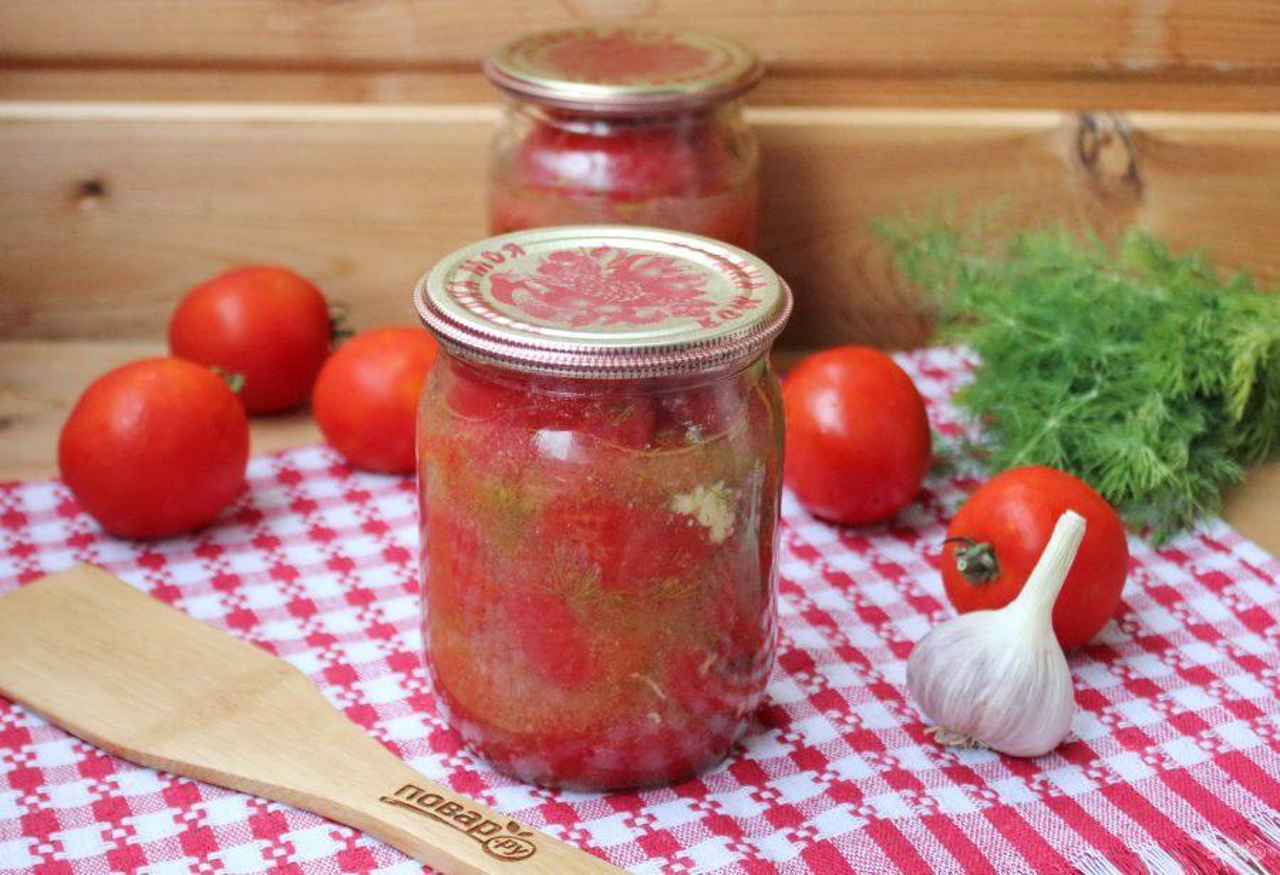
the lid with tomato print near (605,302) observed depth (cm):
55.6
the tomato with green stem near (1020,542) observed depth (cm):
62.2
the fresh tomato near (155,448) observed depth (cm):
66.2
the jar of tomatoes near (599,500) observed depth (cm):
54.1
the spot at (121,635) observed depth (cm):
62.3
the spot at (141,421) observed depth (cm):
66.1
